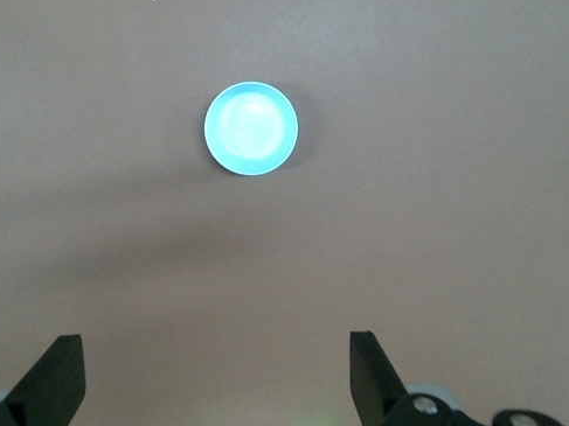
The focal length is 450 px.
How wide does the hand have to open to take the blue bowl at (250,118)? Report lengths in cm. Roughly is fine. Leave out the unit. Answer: 12
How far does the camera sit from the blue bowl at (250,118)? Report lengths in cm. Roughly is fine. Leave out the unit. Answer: 61
